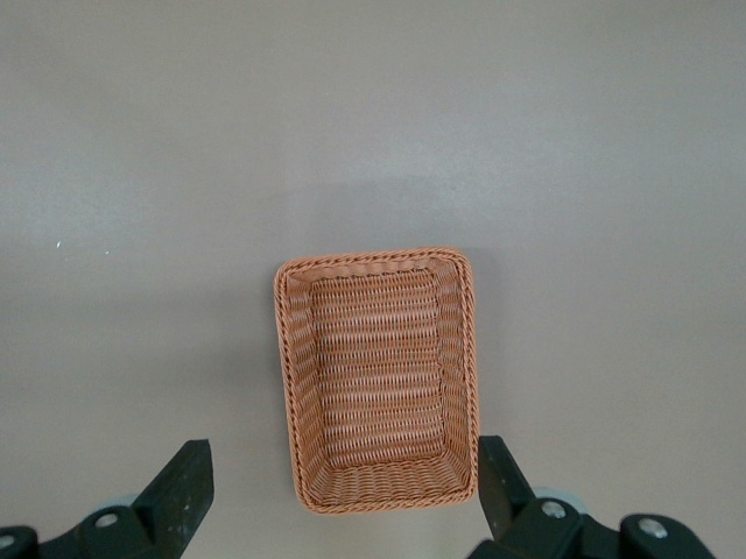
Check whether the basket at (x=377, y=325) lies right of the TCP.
yes
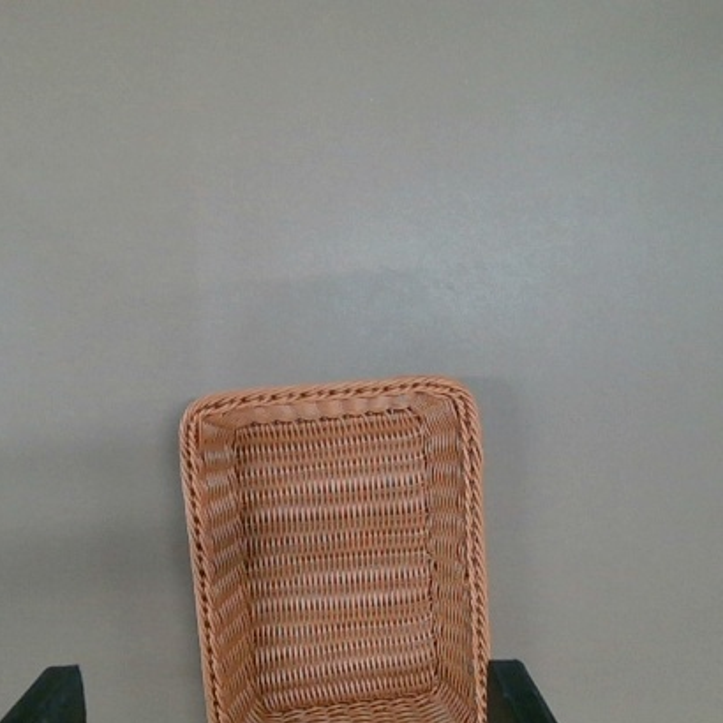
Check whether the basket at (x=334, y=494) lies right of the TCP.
yes
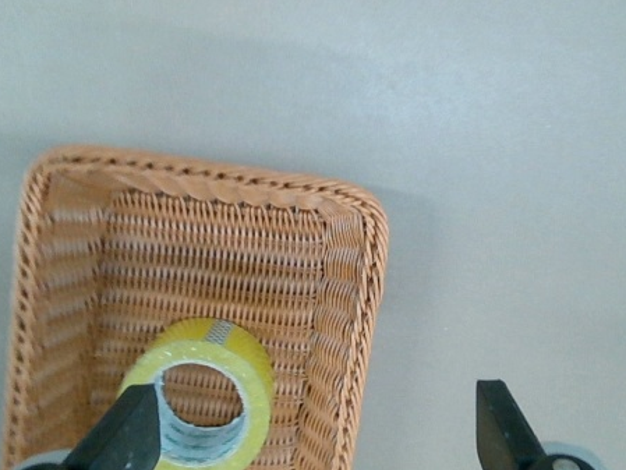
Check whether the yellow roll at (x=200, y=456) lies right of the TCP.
no
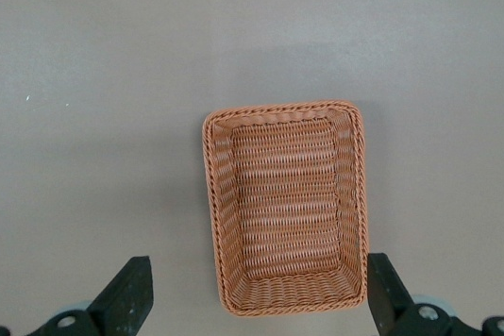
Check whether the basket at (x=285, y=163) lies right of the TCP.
yes
